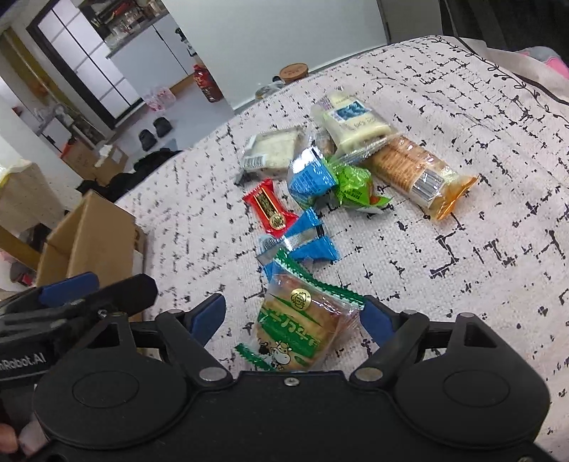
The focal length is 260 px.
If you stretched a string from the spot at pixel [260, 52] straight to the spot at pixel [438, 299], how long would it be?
132.4 cm.
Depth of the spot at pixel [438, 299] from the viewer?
15.3 cm.
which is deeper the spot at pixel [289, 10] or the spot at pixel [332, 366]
The spot at pixel [289, 10].
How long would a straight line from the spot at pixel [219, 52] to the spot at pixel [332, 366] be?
134.0 cm.
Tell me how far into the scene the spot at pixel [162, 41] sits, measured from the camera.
162.8 cm.
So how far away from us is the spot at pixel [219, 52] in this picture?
102.0 cm.
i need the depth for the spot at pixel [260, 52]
106.8 cm.
